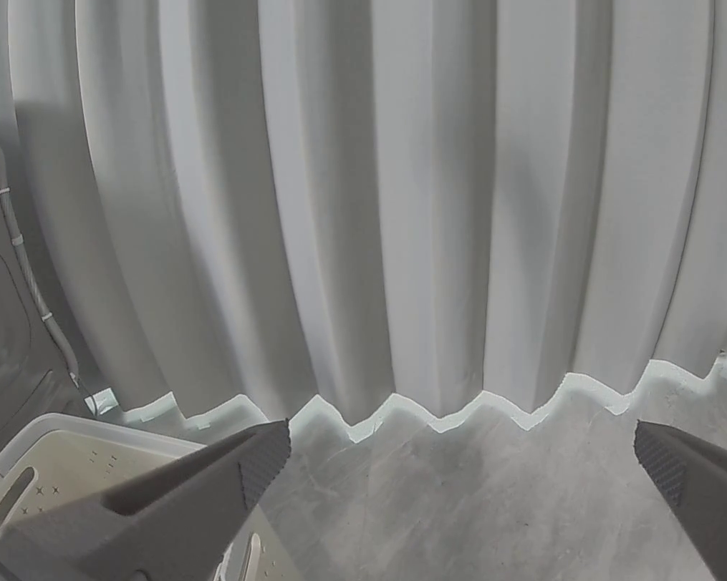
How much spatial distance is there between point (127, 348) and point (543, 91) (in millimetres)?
1033

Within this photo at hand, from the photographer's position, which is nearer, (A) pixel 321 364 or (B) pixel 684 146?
(B) pixel 684 146

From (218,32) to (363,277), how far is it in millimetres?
483

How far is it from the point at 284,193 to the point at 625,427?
0.852 metres

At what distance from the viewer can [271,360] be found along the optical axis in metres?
0.784

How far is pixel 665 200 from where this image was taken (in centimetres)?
50.6

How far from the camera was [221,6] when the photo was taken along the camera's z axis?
48.7 cm

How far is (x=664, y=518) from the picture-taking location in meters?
0.481

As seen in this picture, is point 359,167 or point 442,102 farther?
point 359,167

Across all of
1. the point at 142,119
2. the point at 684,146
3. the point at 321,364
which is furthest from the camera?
the point at 321,364

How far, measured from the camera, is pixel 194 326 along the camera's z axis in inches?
32.39

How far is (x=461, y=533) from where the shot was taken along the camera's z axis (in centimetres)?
58.5

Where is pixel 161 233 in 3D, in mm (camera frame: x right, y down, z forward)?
(-407, -103, 722)

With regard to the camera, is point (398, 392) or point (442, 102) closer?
point (442, 102)

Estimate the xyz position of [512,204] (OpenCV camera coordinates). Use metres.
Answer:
(0.251, -0.145, 0.589)

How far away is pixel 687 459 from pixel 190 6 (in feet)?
2.318

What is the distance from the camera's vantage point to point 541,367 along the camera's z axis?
2.263 feet

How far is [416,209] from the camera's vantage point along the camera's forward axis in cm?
59.5

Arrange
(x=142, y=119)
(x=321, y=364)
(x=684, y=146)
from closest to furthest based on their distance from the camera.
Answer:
(x=684, y=146)
(x=142, y=119)
(x=321, y=364)

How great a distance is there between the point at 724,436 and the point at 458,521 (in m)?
0.616

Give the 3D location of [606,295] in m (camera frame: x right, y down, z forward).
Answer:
(0.488, 0.021, 0.658)

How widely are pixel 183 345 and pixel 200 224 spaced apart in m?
0.284

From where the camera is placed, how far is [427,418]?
830 mm
